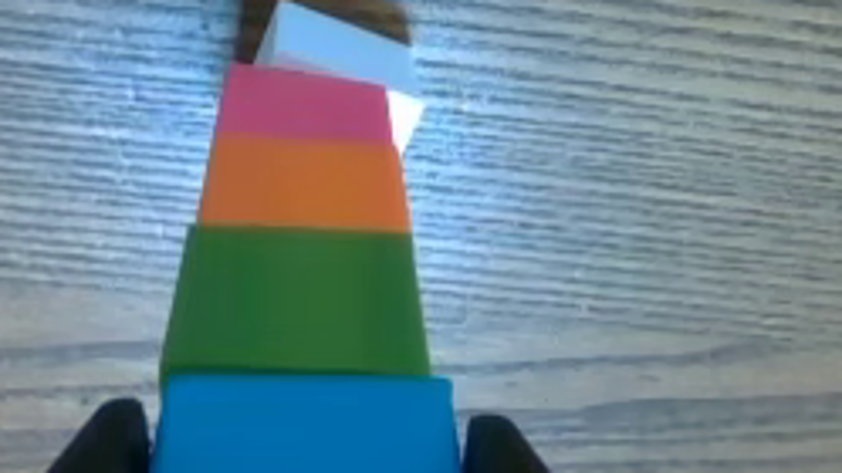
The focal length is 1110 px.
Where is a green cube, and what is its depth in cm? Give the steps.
Location: (292, 299)
Endpoints: (175, 304), (418, 297)
Apparent span = √((418 - 175)² + (304 - 297)²) = 243 px
True span ≈ 2.5 cm
Distance from the camera = focal length × true span / apparent span = 1110 × 2.5 / 243 = 11.4 cm
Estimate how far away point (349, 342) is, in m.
0.106
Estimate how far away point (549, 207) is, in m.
0.215
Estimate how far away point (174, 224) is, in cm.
21.7
